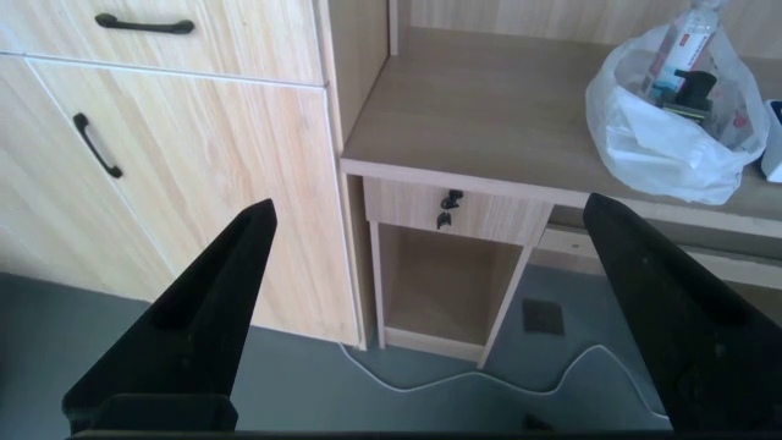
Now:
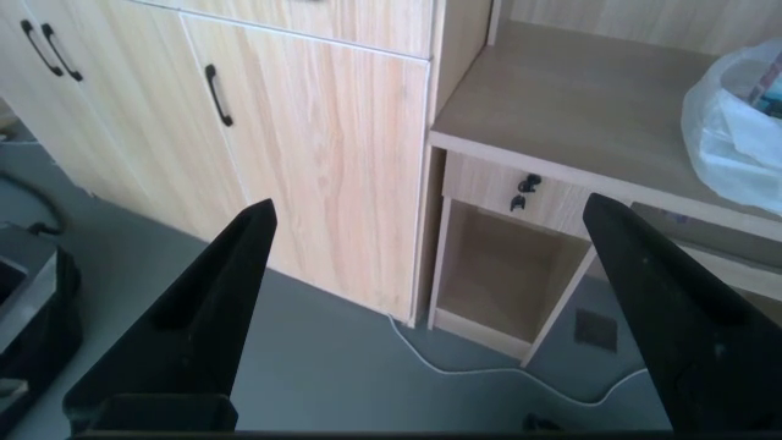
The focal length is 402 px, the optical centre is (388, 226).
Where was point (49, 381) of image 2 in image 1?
out of view
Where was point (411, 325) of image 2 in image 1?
[362, 348]
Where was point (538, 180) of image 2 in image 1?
[460, 194]
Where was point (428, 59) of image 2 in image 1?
[323, 86]
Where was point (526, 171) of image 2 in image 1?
[446, 188]
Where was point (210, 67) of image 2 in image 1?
[80, 116]
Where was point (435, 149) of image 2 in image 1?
[350, 177]
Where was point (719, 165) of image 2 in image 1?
[626, 160]
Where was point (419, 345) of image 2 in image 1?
[374, 367]
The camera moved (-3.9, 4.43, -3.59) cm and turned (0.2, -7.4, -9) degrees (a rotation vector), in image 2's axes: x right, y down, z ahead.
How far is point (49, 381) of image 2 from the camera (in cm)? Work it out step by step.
Match in image 1: out of view, so can't triangulate
Depth by eye ≈ 89.2 cm
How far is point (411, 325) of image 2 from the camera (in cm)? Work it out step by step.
Match in image 1: (362, 348)
Lens distortion: small
Without the rotation = (362, 348) rotated by (-0.2, 7.4, 9) degrees = (395, 348)
Shift in y = 348 − 325 = 23 px
Pixels from centre = 348 − 226 = 122 px
Depth = (focal length × move down − pixels from centre × move ahead) ÷ shift = (402 × 4.43 − 122 × (-3.59)) ÷ 23 = (1780.86 − (-437.98)) ÷ 23 = 2218.84 ÷ 23 = 96.5 cm
